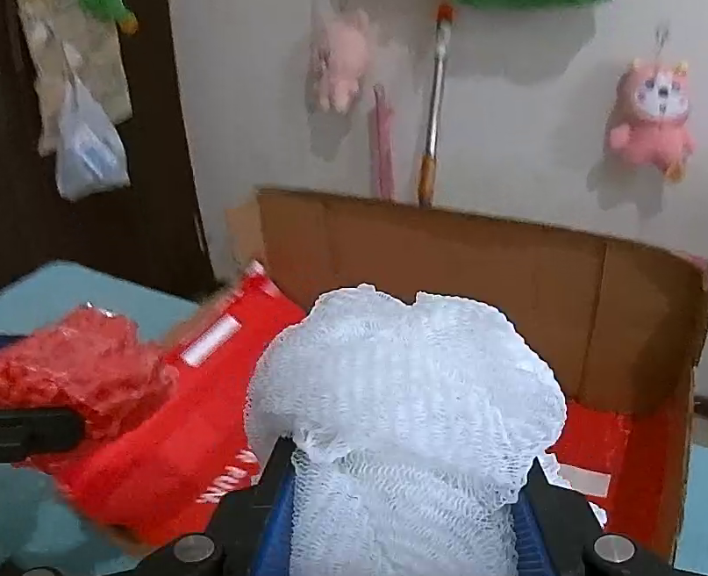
distance from camera to the surface at (257, 561)?
A: 0.126 m B: 0.027 m C: 0.076 m D: 0.045 m
=> C
distance from camera to the surface at (151, 246)?
A: 2.936 m B: 1.728 m
=> B
distance from camera to the surface at (172, 453)?
A: 0.573 m B: 0.908 m C: 0.362 m D: 1.439 m
=> C
distance from camera to the surface at (458, 10)?
A: 0.533 m B: 1.112 m
=> B
distance from camera to the surface at (512, 162)?
A: 1.230 m B: 0.683 m C: 2.215 m
=> A
